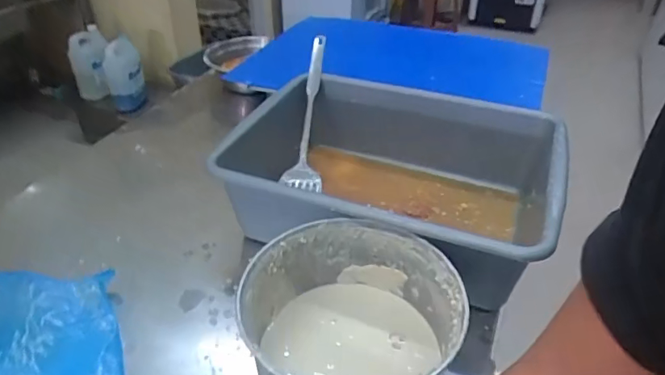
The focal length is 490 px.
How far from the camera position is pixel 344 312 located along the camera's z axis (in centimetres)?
61.8

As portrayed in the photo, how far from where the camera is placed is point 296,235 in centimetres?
59.0

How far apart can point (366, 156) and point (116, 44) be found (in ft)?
5.712

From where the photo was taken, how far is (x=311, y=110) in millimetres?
852

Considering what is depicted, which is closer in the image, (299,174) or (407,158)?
(299,174)

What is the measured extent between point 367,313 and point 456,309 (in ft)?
0.483

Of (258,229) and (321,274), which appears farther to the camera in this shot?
(258,229)

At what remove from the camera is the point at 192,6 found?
2.101m

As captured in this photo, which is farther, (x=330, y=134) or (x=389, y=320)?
(x=330, y=134)

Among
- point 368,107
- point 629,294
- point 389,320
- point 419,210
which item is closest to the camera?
point 629,294

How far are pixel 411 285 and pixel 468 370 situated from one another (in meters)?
0.135

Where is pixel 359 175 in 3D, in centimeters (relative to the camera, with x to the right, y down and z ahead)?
(4.8, -2.1, 87.0)

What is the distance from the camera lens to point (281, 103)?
29.99 inches

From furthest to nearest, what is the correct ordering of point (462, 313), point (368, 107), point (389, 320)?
point (368, 107) > point (389, 320) > point (462, 313)

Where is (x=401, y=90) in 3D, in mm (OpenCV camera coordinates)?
(115, -160, 816)

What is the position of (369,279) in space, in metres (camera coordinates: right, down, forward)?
(0.048, 0.120, 0.643)

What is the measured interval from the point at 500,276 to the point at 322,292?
0.759 feet

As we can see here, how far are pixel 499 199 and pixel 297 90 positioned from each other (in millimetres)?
381

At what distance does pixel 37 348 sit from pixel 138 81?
1884mm

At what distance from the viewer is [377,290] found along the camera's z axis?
2.112 ft

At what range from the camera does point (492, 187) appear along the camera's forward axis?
0.837 meters

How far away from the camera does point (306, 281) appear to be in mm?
638

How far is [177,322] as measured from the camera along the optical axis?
0.629 metres
